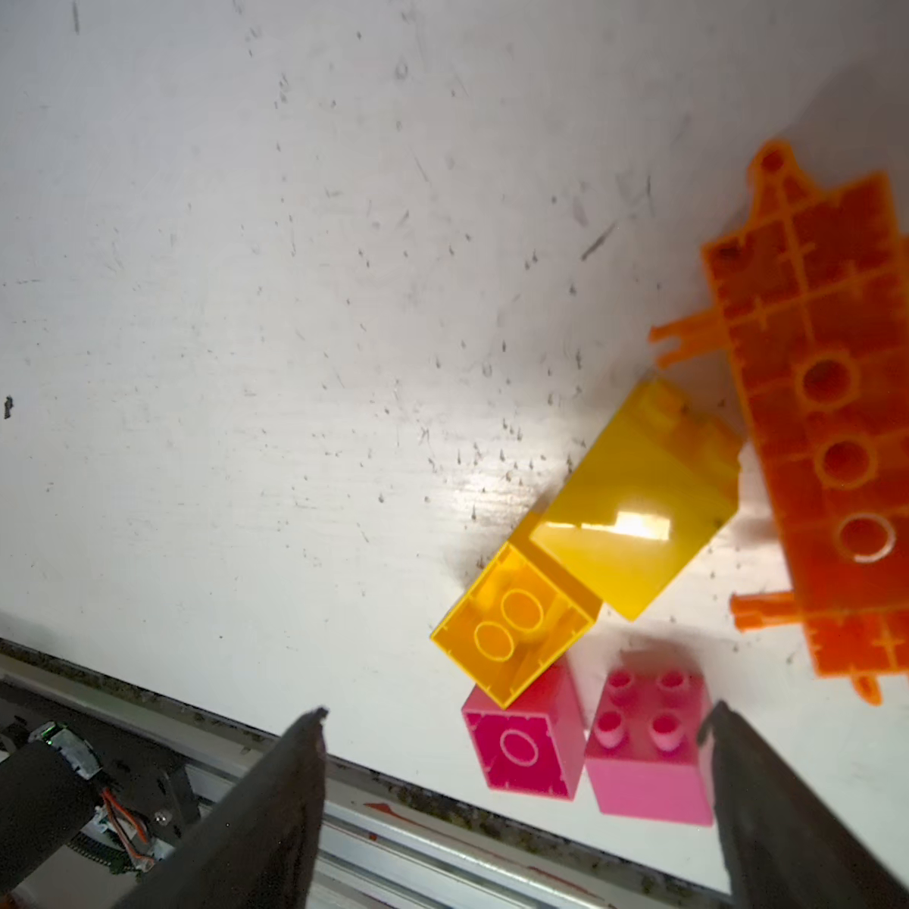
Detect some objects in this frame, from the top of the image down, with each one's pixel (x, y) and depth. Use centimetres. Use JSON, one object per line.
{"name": "yellow toy block", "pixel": [660, 479], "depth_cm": 11.0}
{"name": "yellow toy block", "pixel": [524, 610], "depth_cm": 14.7}
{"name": "pink toy block", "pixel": [535, 745], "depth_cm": 16.2}
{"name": "pink toy block", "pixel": [644, 760], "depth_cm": 13.7}

